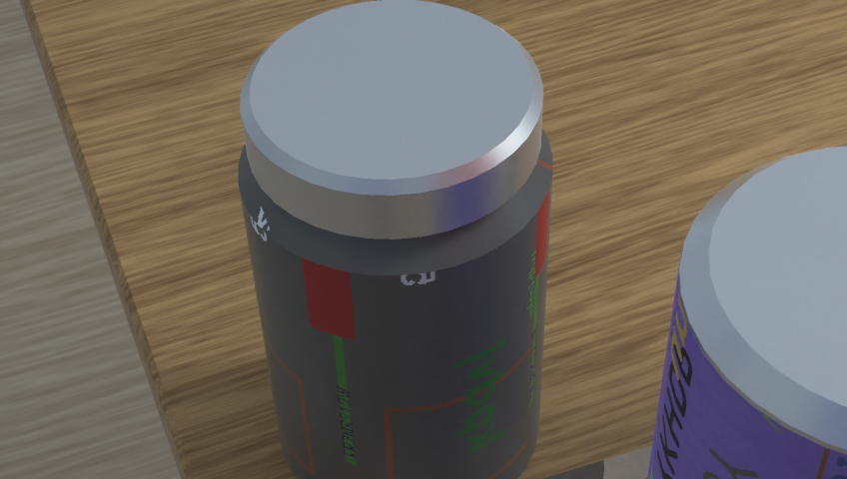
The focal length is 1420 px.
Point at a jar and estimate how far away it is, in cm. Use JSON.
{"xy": [400, 241], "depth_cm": 26.1}
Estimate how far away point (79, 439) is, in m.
1.438
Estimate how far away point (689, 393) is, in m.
0.219
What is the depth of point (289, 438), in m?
0.320
